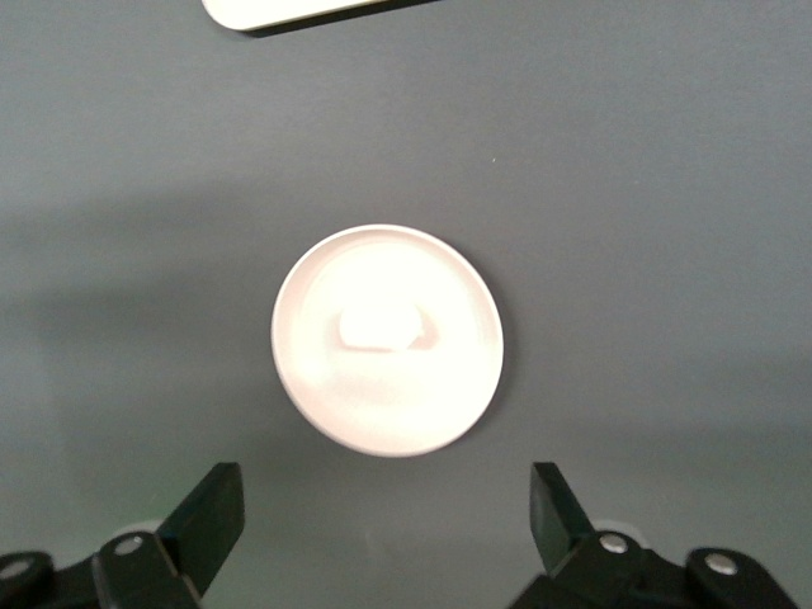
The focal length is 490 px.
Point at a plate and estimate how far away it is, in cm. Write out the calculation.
Location: (387, 341)
Endpoints: (272, 340), (503, 340)
Span in pixels = 503 - 272 = 231 px
Actual span ≈ 19.3 cm
Distance = focal length · actual span / span in pixels = 490 · 19.3 / 231 = 40.9 cm
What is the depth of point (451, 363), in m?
0.410
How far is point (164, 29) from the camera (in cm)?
41.4
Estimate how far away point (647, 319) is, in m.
0.386
